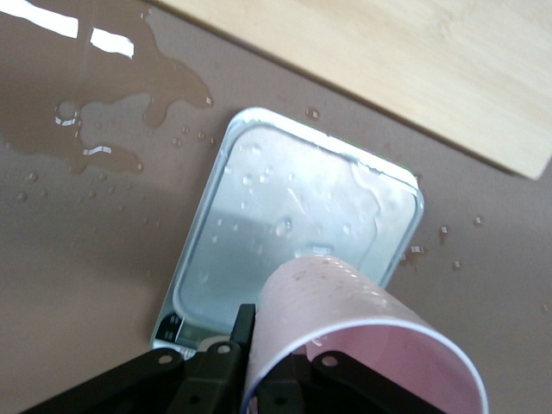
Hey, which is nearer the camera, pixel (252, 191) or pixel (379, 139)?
pixel (252, 191)
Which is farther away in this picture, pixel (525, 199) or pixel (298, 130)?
pixel (525, 199)
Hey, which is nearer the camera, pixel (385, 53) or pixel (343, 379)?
pixel (343, 379)
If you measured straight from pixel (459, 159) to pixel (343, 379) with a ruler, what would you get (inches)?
8.9
